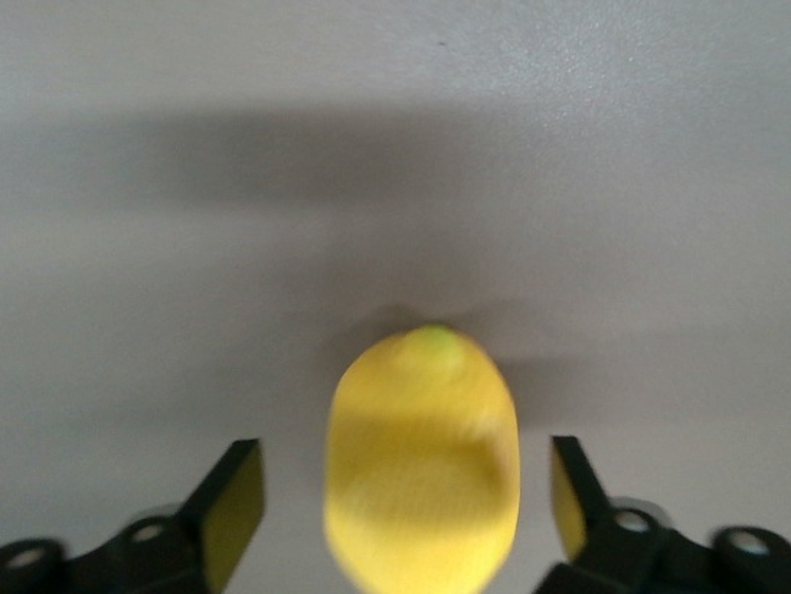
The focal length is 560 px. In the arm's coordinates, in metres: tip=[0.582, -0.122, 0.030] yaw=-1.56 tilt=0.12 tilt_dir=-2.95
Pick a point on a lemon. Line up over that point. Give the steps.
Lemon: at (422, 457)
Where the gripper would land: (406, 453)
Error right in the image ≈ 0.005 m
Error up in the image ≈ 0.004 m
Image right, in the arm's axes = (cos(yaw), sin(yaw)) = (cos(-1.56), sin(-1.56)) = (0.011, -1.000)
Image up, in the arm's axes = (-sin(yaw), cos(yaw)) = (1.000, 0.011)
Move = error right × image right + error up × image up = 0.005 × (0.011, -1.000) + 0.004 × (1.000, 0.011) = (0.004, -0.005) m
Target = tip + move = (0.582, -0.122) + (0.004, -0.005) = (0.586, -0.127) m
Length of the move = √(0.004² + (-0.005)²) = 0.006 m
Lined up to begin with (within 0.02 m)? 0.006 < 0.02, so yes
